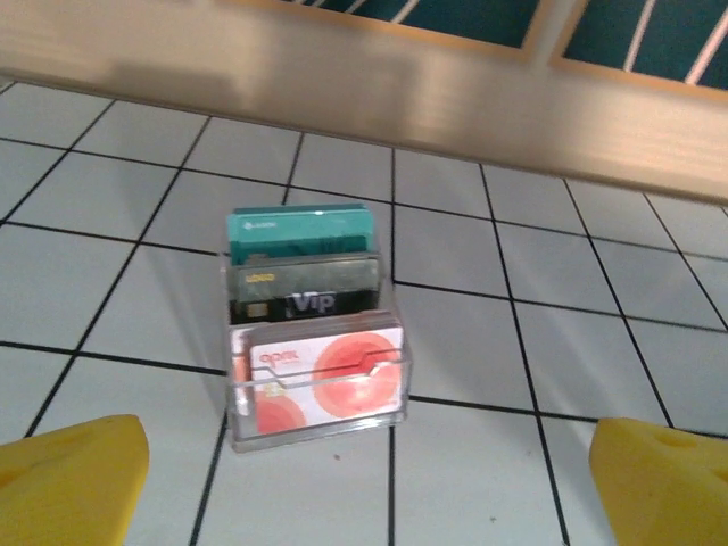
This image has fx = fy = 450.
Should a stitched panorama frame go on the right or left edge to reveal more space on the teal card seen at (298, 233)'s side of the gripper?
Left
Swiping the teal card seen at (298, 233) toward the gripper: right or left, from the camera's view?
Right
